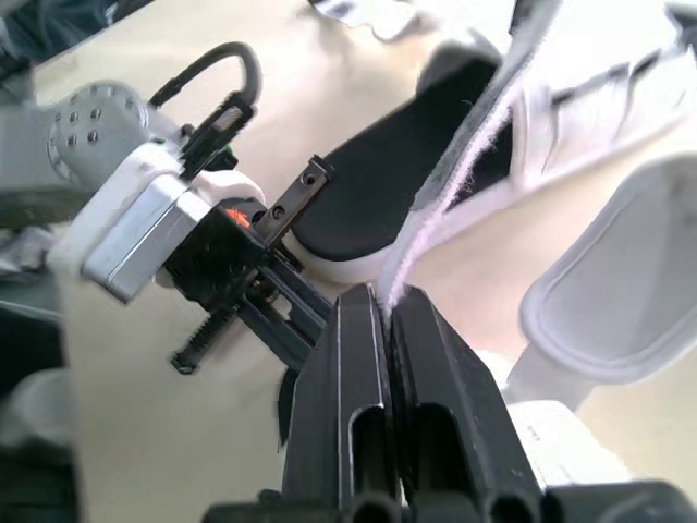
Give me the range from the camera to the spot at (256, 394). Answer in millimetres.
211mm

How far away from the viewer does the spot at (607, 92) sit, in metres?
0.186m

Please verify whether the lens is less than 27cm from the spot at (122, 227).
yep

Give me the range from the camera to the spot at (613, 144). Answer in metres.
0.210m

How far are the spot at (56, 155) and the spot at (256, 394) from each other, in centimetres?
14.2cm

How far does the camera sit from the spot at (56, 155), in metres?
0.183m

